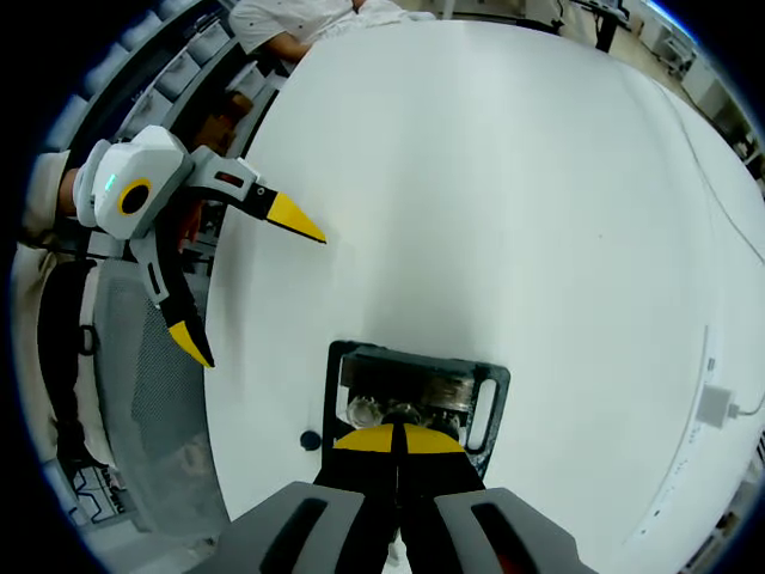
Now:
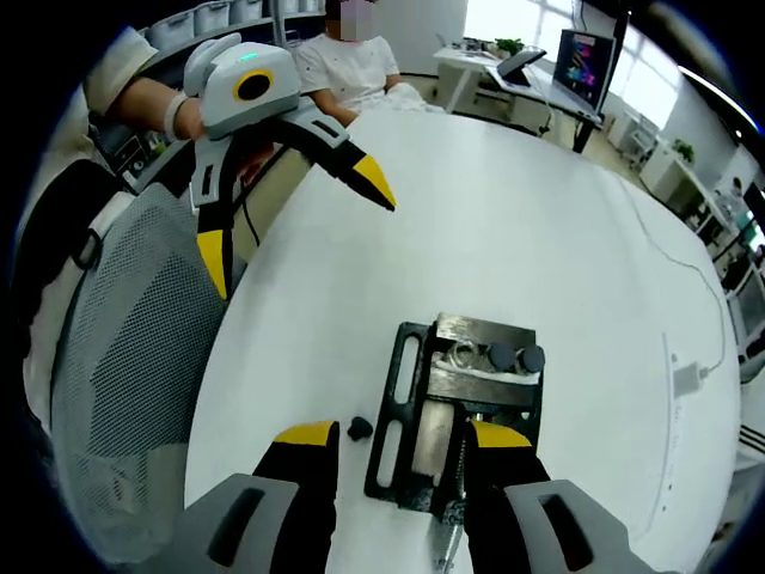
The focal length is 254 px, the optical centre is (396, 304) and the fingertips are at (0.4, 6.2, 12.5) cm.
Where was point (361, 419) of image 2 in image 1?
[312, 432]
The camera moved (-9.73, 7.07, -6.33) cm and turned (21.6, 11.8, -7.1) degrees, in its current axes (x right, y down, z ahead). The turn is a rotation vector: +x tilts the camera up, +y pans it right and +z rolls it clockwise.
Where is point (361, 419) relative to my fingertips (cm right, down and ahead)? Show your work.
Match in image 1: (312, 432)
Lens distortion: too large to triangulate
Estimated depth ~ 18.3 cm
Right of the camera ~ -2.7 cm
Down from the camera ~ 9.0 cm
Offset = (right, down, depth) - fingertips = (-2.7, 9.0, 18.3) - (0.4, 6.2, 12.5) = (-3.1, 2.8, 5.8) cm
Between the fingers? no
